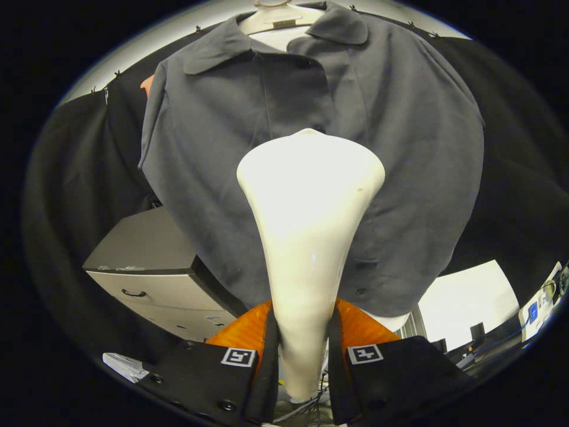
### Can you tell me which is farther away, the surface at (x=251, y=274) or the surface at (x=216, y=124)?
the surface at (x=251, y=274)

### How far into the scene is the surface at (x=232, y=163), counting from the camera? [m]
roughly 0.199m

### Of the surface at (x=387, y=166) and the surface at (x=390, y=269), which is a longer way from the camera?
the surface at (x=390, y=269)

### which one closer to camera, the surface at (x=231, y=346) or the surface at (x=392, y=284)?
the surface at (x=231, y=346)

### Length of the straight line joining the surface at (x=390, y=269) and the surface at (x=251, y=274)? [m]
roughly 0.206m

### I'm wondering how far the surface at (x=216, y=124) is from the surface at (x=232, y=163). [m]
roughly 0.055m

